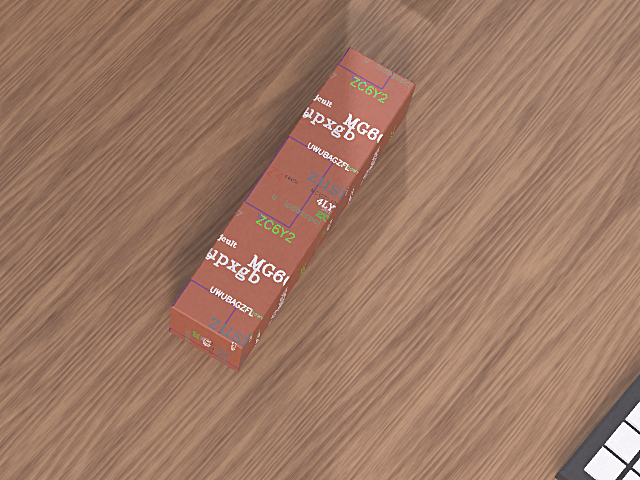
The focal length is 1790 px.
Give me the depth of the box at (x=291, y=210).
0.973 m.
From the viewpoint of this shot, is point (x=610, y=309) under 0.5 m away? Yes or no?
No.
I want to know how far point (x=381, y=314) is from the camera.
0.995 m.
